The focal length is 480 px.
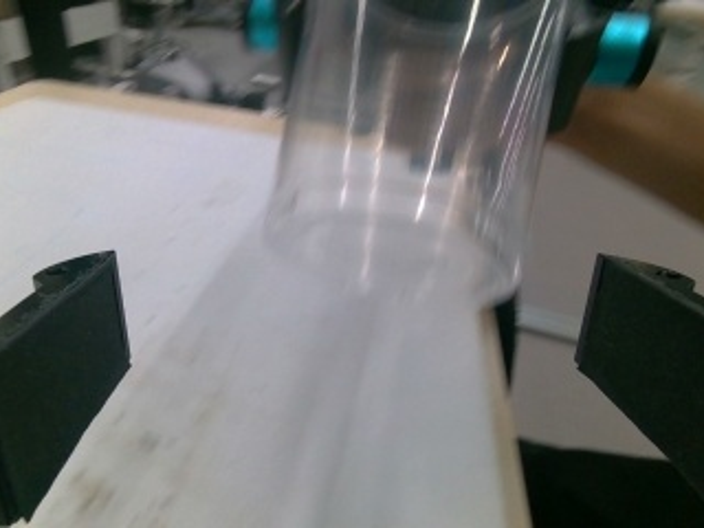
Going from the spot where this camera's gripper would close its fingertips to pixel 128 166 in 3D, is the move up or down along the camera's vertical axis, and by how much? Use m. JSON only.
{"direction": "up", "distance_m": 0.099}

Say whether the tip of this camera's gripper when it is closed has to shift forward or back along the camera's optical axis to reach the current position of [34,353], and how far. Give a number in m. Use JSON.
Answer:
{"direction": "back", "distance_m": 0.053}

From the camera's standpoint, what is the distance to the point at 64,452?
0.07 m

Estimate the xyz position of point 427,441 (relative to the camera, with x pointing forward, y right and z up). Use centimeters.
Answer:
(24.4, 3.7, -8.9)

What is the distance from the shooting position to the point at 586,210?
190.4cm

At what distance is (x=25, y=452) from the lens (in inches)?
2.30

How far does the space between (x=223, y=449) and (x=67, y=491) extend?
0.07 meters

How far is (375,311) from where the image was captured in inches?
12.57

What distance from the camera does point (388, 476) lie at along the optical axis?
0.737 feet

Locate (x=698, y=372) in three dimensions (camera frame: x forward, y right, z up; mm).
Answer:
(76, 51, -16)

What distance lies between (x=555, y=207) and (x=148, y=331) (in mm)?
1857

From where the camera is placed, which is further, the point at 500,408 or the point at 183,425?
the point at 500,408

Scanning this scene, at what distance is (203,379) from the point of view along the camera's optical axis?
250 mm

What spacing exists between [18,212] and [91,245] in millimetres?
77

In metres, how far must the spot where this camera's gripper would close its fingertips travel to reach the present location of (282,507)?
0.14

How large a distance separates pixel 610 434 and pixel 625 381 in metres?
1.06

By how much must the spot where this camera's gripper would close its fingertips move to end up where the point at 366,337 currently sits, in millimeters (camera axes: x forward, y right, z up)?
(184, 9, -38)

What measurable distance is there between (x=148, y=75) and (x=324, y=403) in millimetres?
1994

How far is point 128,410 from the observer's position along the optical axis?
0.744ft

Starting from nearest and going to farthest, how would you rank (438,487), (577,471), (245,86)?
(438,487) < (577,471) < (245,86)

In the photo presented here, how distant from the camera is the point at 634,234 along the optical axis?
1780 mm

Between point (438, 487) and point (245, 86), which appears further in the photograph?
point (245, 86)

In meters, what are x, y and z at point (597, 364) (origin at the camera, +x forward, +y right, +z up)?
(0.098, 0.048, -0.020)

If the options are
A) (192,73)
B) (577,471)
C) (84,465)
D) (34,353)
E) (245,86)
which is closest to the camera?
(34,353)

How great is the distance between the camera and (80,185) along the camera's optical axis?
38.7 centimetres

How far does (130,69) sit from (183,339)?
2.74 meters

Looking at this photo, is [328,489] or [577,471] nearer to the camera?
[328,489]
